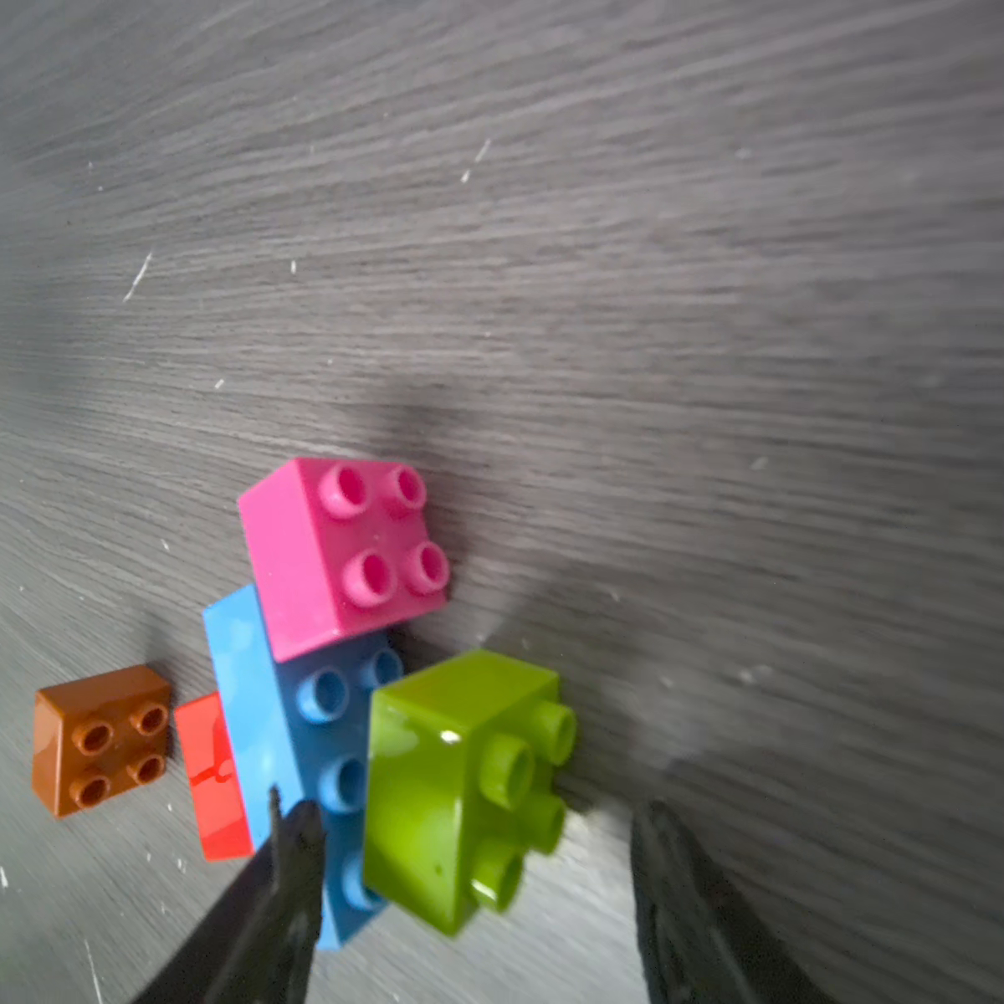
Q: Sorting objects by depth in ascending order, with depth measured from the camera, which comes last, the square orange plastic brick @ 99,716 or the square pink brick @ 350,570?
A: the square orange plastic brick
Q: Compared with the lime green square brick @ 473,726, which side edge of the frame is the longer blue brick @ 294,705 farther from, left or right?
A: right
Q: Shove the square pink brick @ 350,570 away from the square orange plastic brick @ 99,716: does it go right or left in this picture?
A: right
Q: Turned a quarter turn clockwise, would the lime green square brick @ 473,726 sit above the square orange plastic brick @ 99,716 in the picture?
A: no
Q: Comparing closeness to the camera, which of these claims is a mistake: the square orange plastic brick @ 99,716 is nearer or the lime green square brick @ 473,726 is nearer?
A: the square orange plastic brick is nearer
